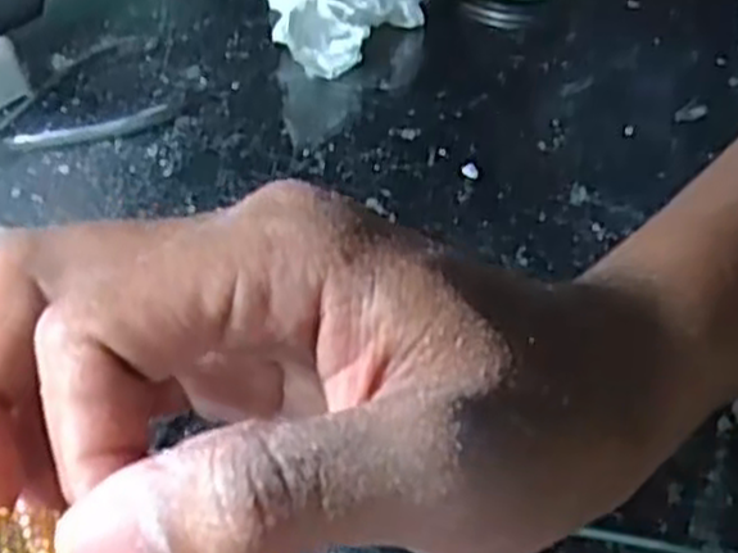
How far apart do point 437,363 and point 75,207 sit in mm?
244

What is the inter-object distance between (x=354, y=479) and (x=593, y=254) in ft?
0.702

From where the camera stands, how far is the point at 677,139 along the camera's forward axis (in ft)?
1.237

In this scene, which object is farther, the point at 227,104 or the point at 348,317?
the point at 227,104

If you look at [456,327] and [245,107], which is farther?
[245,107]

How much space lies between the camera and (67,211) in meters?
0.364

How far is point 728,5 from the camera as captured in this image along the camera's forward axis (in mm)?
434

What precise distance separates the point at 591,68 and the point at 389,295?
0.909ft

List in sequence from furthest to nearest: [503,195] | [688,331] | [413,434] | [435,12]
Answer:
[435,12] → [503,195] → [688,331] → [413,434]

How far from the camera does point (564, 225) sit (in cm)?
34.7

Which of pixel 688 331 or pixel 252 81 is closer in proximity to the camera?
pixel 688 331

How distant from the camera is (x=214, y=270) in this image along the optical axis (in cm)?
15.6

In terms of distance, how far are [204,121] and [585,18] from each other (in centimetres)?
17.1

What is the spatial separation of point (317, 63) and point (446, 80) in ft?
0.177

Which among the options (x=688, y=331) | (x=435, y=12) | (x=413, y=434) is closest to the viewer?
(x=413, y=434)

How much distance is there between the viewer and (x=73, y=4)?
0.448 m

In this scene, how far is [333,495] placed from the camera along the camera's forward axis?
137 millimetres

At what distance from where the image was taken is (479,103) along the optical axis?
39.5 cm

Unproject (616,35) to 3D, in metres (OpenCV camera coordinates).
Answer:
(0.104, -0.102, 0.419)

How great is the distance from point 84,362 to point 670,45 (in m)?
0.333

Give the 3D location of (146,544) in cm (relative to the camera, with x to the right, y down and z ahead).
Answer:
(-3.2, 3.9, 13.9)

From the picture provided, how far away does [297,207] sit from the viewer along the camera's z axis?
16.1 centimetres

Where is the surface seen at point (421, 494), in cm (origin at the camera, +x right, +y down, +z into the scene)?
(0.8, 3.1, 14.1)
